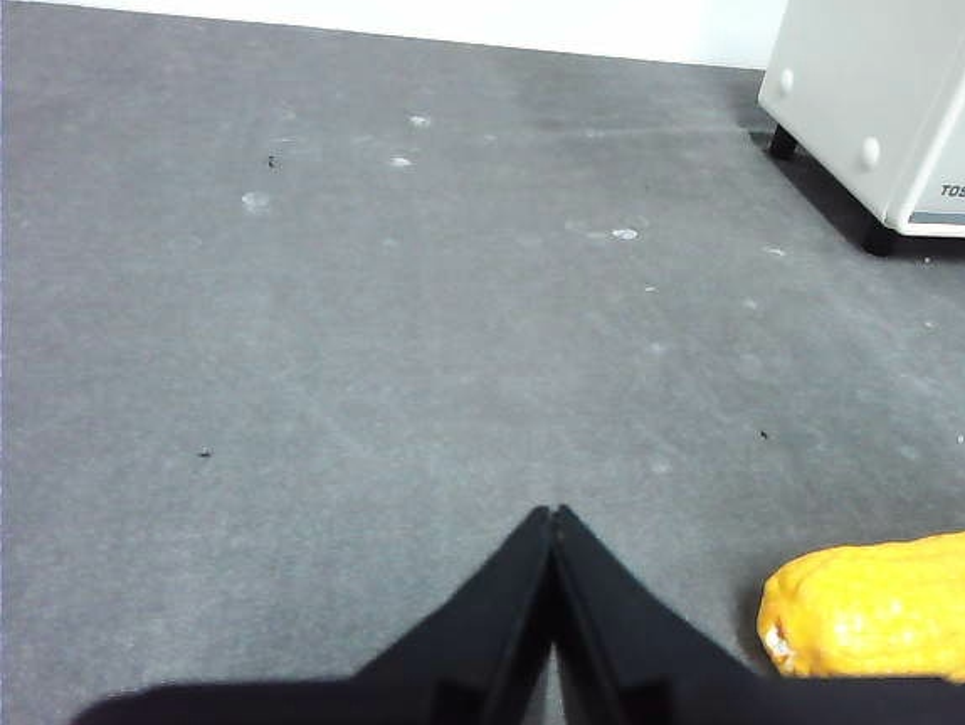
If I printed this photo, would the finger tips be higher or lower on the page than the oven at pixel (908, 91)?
The finger tips are lower in the photo.
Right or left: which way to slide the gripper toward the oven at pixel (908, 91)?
I'm going with right.
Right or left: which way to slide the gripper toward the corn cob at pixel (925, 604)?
I'm going with right.
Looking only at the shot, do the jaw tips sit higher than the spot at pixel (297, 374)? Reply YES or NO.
NO.
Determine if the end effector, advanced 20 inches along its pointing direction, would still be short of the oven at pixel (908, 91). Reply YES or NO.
NO
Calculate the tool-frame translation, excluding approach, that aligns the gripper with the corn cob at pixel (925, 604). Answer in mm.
You'd move 102 millimetres right and 61 millimetres down.
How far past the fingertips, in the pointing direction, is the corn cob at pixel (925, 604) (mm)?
71 millimetres along the approach axis.
